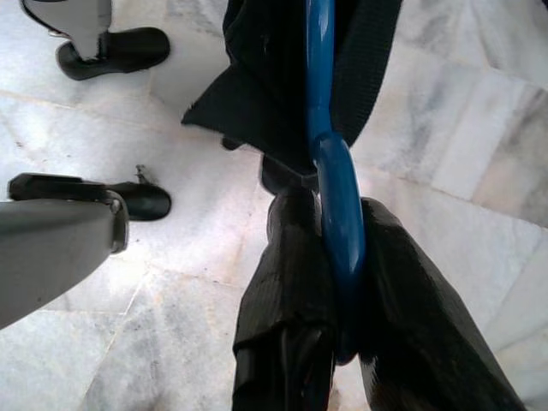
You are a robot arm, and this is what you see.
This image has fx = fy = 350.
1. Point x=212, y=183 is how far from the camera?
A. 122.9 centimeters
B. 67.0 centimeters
B.
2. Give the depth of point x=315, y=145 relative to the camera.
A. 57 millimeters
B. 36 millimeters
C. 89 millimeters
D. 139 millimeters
C.
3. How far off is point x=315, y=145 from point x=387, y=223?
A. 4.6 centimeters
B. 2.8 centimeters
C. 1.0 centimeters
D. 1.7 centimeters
B.
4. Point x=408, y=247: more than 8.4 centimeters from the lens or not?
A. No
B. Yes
A.
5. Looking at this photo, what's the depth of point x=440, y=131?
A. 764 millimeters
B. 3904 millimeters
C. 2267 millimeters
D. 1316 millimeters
A.
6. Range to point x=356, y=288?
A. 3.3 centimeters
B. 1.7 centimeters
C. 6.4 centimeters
C.
